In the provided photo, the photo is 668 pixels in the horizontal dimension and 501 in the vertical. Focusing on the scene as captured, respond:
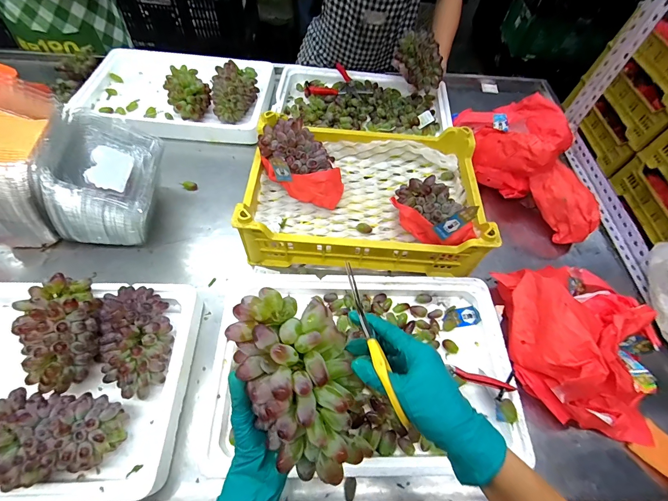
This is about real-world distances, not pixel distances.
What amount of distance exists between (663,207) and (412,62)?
44.21 inches

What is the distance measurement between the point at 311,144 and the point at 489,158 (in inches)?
16.73

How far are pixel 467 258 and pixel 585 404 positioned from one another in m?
0.284

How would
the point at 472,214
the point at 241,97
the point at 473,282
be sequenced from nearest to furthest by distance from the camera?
the point at 472,214 < the point at 473,282 < the point at 241,97

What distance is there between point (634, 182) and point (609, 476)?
1.316 meters

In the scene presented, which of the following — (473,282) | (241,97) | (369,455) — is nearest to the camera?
(369,455)

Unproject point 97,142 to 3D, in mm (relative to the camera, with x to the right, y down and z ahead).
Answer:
(-448, -204, 595)

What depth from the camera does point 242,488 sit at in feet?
0.963

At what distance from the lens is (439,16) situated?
3.321 ft

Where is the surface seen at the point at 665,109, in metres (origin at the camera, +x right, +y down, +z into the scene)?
(1.291, -0.551, 1.224)

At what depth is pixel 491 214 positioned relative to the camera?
30.69 inches

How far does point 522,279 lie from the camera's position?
56.1 cm

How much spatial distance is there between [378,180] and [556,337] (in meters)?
0.457

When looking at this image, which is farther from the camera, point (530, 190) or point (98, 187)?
point (530, 190)

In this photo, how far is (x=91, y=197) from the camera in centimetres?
52.1

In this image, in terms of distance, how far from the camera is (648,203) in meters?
1.235

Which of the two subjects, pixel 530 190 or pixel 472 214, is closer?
pixel 472 214

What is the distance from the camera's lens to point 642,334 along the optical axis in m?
0.513

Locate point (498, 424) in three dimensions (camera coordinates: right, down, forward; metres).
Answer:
(0.261, 0.277, 0.500)

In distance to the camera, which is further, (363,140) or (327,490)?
(363,140)

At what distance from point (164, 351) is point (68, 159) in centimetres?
36.6

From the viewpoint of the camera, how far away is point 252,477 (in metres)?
0.297

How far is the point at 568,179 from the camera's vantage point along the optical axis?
704 millimetres
